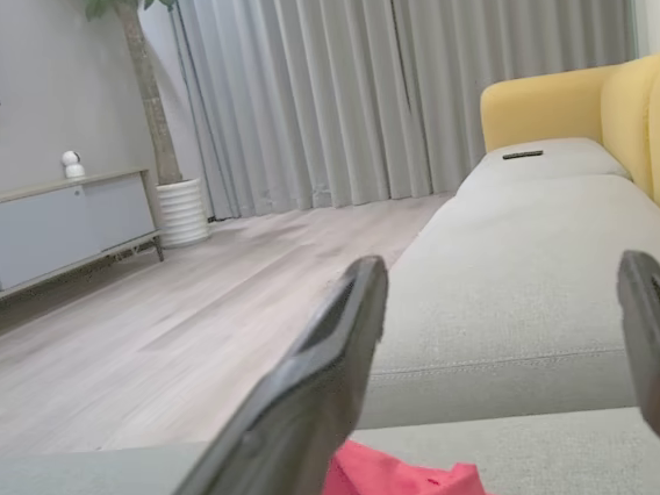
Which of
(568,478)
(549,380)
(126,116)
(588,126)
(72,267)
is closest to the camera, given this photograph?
(568,478)

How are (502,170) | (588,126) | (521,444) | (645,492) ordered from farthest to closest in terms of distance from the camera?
(588,126)
(502,170)
(521,444)
(645,492)

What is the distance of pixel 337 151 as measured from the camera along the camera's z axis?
4056mm

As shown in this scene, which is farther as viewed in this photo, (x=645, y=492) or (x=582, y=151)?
(x=582, y=151)

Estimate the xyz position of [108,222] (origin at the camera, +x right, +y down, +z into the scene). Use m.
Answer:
(-0.994, -0.121, 3.048)

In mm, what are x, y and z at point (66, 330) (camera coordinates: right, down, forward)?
(-918, 297, 2408)

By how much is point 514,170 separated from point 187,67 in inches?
121.43

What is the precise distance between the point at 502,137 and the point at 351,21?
1507mm

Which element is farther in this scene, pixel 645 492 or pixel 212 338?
pixel 212 338

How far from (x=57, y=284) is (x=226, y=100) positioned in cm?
163.6

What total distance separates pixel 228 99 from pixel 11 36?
4.450 ft

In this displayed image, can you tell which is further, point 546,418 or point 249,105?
point 249,105

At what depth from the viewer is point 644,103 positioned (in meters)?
1.442

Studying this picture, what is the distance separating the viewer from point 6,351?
2309mm

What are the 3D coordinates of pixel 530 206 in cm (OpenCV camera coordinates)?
(42.0, -8.7, 117.1)

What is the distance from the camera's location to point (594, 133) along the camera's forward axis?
8.403 ft

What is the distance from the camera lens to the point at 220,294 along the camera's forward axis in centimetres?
247.9

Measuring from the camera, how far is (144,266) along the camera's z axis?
3.308 meters

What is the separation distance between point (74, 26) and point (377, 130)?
174.4 cm

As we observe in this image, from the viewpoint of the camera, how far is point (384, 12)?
3.701m

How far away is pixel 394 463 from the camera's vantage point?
0.957 ft

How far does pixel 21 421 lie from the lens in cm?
168.6

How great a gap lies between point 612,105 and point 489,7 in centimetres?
175.0
